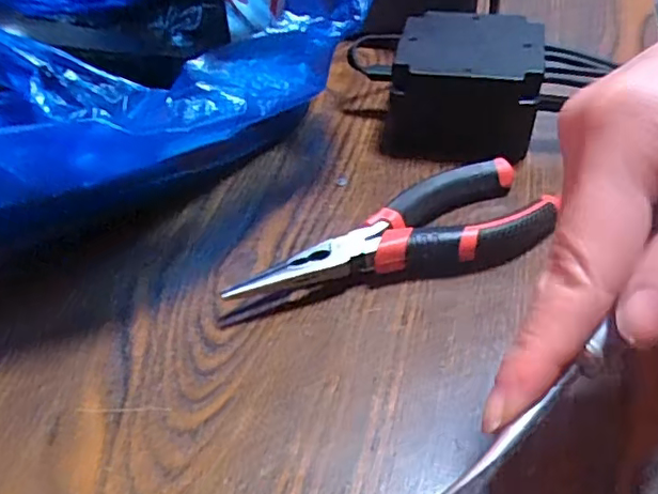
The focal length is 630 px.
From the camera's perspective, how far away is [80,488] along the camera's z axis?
221 millimetres

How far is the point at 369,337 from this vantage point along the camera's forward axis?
264 millimetres

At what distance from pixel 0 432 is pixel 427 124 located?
300mm

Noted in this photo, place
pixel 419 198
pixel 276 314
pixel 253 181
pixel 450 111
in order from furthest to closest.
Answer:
pixel 450 111 → pixel 253 181 → pixel 419 198 → pixel 276 314

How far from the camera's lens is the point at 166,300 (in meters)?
0.283

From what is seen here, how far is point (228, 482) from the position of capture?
0.221 meters

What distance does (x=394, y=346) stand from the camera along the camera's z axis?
0.259 meters

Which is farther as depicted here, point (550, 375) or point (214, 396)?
point (214, 396)

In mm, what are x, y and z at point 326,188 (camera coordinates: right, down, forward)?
(-1, -31, 336)

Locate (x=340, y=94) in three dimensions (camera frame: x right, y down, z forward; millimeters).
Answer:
(7, -97, 398)

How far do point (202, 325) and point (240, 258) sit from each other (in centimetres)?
4.2

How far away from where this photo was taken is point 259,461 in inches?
8.93

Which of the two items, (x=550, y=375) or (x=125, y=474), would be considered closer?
(x=550, y=375)

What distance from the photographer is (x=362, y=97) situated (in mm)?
396

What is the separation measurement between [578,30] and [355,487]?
0.362m

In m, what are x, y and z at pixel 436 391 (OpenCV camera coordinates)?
(0.041, 0.056, 0.241)

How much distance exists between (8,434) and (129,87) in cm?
14.6

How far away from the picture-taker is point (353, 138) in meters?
0.364

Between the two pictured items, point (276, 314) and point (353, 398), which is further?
point (276, 314)

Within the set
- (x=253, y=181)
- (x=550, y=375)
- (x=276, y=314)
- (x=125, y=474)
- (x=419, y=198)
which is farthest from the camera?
(x=253, y=181)

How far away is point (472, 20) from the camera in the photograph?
35.5 cm

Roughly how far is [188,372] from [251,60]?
139mm

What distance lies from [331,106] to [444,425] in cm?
22.4
